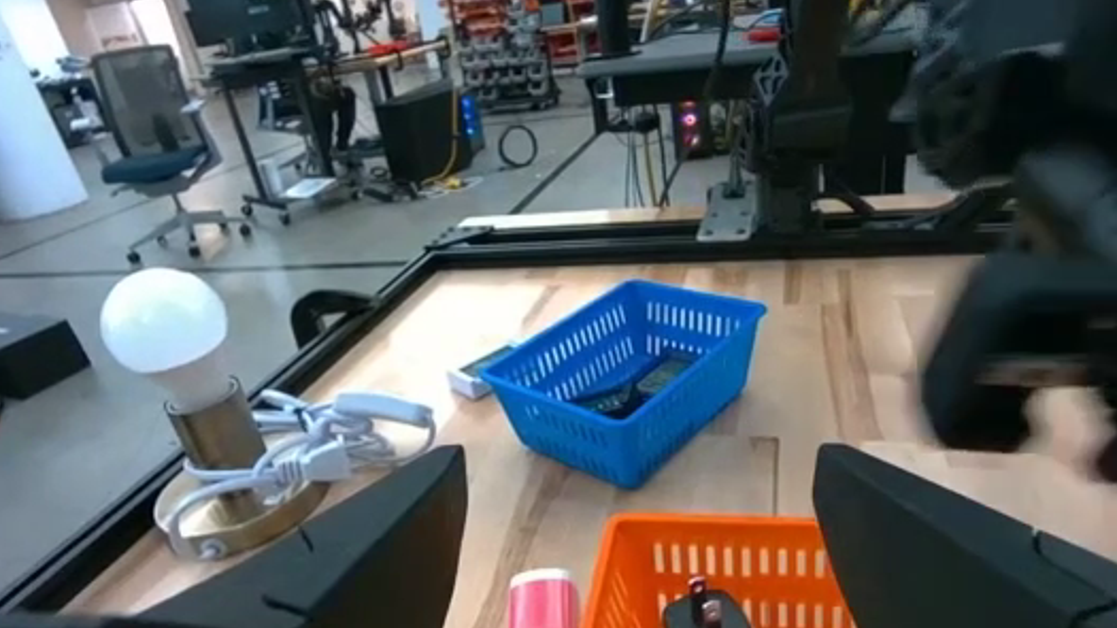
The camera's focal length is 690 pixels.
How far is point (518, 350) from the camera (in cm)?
42.7
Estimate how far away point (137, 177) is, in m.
3.696
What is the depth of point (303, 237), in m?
4.093
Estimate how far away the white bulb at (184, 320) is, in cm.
34.2
